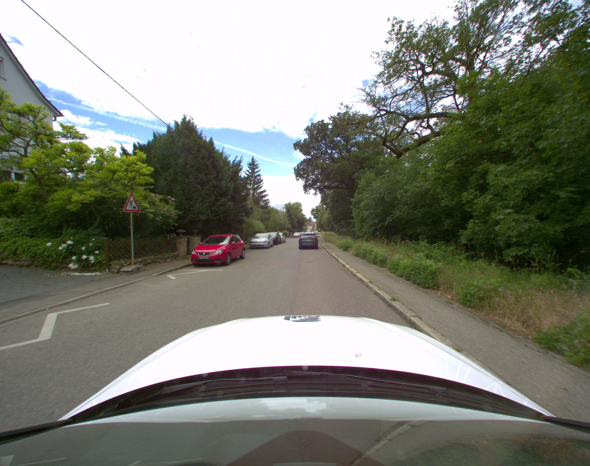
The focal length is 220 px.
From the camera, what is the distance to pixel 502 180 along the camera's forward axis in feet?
16.9

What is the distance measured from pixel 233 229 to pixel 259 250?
12.8 ft

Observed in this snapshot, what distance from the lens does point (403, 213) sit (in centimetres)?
1221

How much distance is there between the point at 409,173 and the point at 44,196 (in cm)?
1572

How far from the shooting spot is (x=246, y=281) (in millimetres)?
6717

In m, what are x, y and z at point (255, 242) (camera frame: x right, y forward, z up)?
(-3.94, 20.17, -0.99)

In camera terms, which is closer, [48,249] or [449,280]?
[449,280]

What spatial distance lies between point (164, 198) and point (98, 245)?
357cm

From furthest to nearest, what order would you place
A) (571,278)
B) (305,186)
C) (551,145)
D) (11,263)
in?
(305,186)
(11,263)
(551,145)
(571,278)

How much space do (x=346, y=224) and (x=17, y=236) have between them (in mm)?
31229

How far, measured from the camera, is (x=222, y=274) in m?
7.88

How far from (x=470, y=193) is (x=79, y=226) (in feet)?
48.4

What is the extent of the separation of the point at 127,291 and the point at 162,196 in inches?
255

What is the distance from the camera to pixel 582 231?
5.44m

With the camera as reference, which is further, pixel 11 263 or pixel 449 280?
pixel 11 263

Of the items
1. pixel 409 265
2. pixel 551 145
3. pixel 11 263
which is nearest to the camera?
pixel 551 145

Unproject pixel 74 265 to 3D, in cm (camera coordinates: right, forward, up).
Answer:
(-761, 747, -113)

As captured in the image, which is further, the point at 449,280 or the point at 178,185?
the point at 178,185

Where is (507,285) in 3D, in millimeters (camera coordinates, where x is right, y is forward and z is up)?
(3860, 4091, -982)

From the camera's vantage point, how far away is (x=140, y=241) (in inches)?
404

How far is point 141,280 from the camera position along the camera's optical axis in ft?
22.8

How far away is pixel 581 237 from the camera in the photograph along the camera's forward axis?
5263mm

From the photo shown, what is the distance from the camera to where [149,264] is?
955cm
